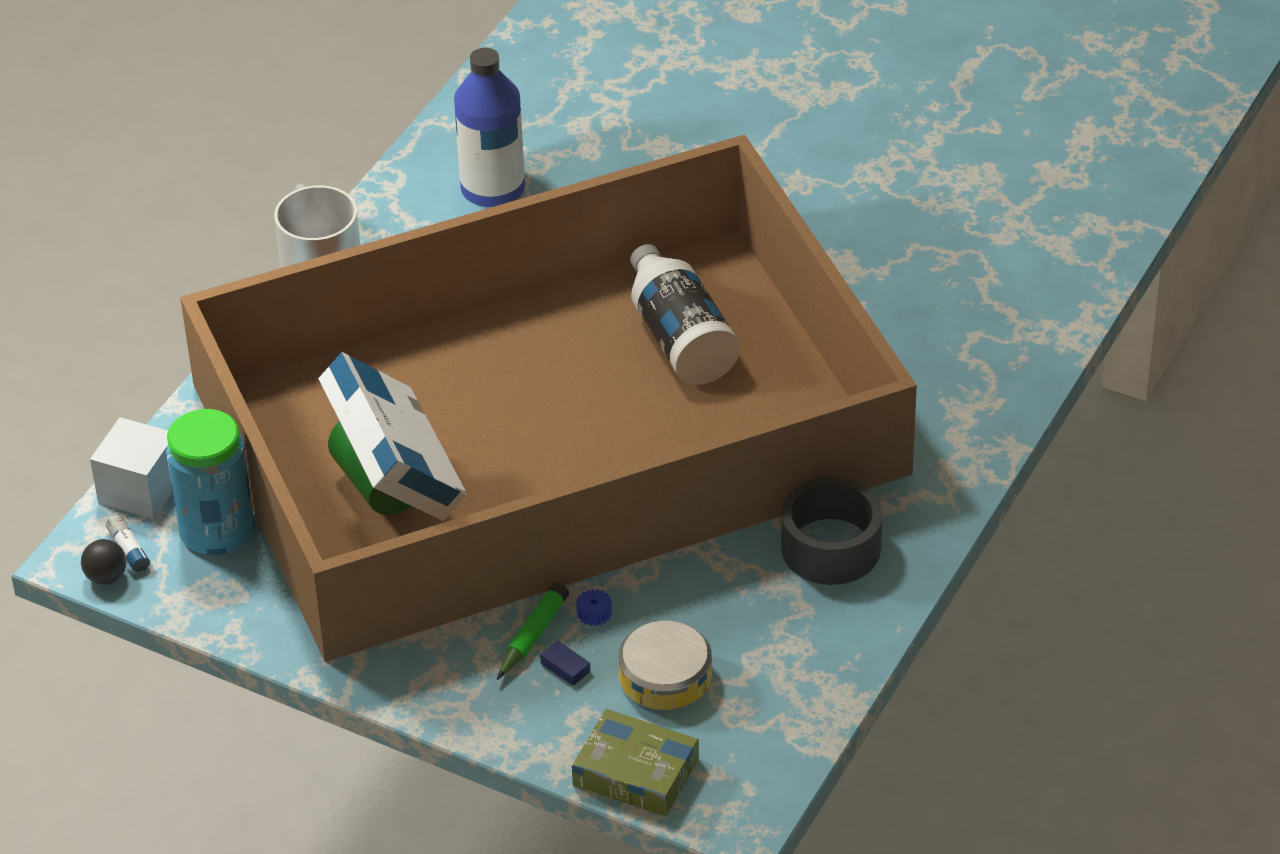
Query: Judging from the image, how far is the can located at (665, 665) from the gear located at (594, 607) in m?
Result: 0.11
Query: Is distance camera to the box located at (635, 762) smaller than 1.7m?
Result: Nope.
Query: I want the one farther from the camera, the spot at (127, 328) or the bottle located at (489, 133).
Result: spot at (127, 328)
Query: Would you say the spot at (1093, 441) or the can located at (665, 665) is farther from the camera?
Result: spot at (1093, 441)
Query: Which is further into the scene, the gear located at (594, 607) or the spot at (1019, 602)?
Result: spot at (1019, 602)
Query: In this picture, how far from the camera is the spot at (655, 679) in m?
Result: 3.22
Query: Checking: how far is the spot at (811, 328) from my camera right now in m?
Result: 3.56
